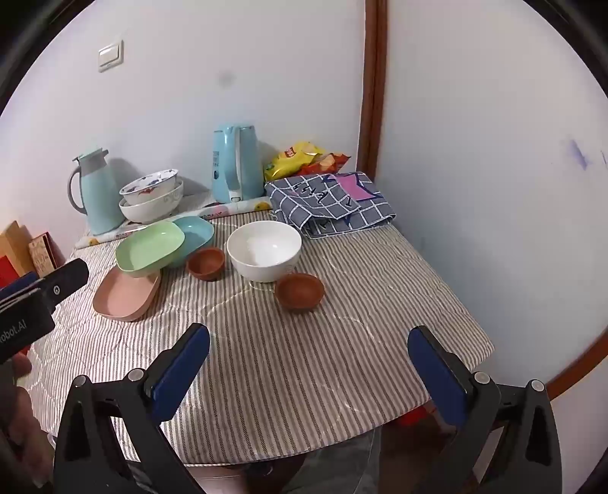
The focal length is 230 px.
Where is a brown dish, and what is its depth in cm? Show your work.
Position in the image: (296, 290)
Edge pixels: (274, 292), (324, 292)
Span in the image = 324 − 274 = 50 px
Actual span ≈ 7.3 cm
Distance from the camera = focal length × actual span / span in the image = 230 × 7.3 / 50 = 33.6 cm
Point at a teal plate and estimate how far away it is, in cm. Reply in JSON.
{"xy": [197, 230], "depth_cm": 47.3}
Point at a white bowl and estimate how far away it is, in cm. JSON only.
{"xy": [262, 249], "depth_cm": 41.1}
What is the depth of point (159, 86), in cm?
41.8
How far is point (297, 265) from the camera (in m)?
0.418
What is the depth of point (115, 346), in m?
0.254
